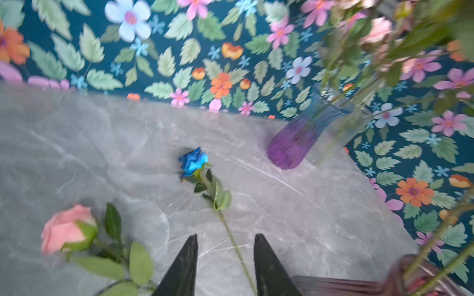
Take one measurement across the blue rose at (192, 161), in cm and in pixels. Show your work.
Real size ≈ 6.0 cm
Endpoints: (181, 168), (207, 154)
Size in pixels = √((207 − 181)² + (168 − 154)²) = 30 px
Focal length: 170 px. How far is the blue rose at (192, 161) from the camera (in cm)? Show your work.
Distance from the camera = focal length × real size / size in pixels = 170 × 6.0 / 30 = 34.0 cm
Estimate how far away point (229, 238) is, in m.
0.33
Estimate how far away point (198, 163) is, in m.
0.34
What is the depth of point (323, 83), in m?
0.38
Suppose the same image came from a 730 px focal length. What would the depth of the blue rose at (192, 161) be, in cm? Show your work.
Distance from the camera = focal length × real size / size in pixels = 730 × 6.0 / 30 = 146.0 cm
